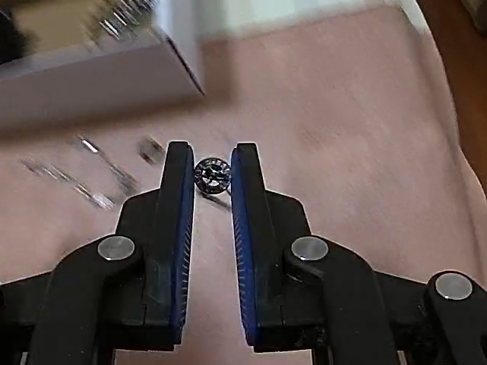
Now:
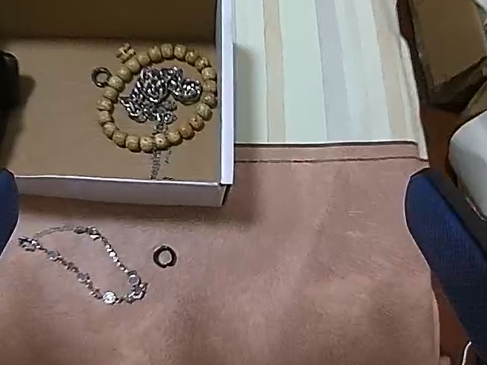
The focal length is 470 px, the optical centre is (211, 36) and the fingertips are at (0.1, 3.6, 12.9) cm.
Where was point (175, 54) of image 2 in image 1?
out of view
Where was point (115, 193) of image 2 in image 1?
[93, 91]
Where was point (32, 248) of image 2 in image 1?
[40, 172]
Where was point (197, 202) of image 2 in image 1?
[173, 91]
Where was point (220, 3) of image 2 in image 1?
out of view
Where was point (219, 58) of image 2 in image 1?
out of view
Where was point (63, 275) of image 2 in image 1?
[66, 190]
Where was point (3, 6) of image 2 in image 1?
out of view
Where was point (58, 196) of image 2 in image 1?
[60, 121]
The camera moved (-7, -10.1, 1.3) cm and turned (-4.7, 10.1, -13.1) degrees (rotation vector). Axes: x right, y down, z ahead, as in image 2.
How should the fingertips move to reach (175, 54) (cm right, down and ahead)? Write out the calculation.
Same point in image 1: out of view, so can't triangulate
Depth by eye ≈ 31.9 cm
Right of the camera = (x - centre x) × depth / focal length = (175 - 211) × 31.9 / 470 = -2.4 cm
Down from the camera = (y - centre y) × depth / focal length = (54 - 36) × 31.9 / 470 = 1.2 cm
From the fingertips = (right, down, depth) - fingertips = (-2.4, 1.2, 31.9) - (0.1, 3.6, 12.9) = (-2.5, -2.4, 19.0) cm
Would the fingertips close on that exact spot? no
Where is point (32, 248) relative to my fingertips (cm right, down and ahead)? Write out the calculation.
Same point in image 1: (40, 172)
Lens distortion: too large to triangulate
Depth by eye ≈ 25.9 cm
Right of the camera ≈ -11.3 cm
Down from the camera ≈ 13.4 cm
From the fingertips = (right, down, depth) - fingertips = (-11.3, 13.4, 25.9) - (0.1, 3.6, 12.9) = (-11.4, 9.8, 13.0) cm
Would the fingertips close on that exact spot? no
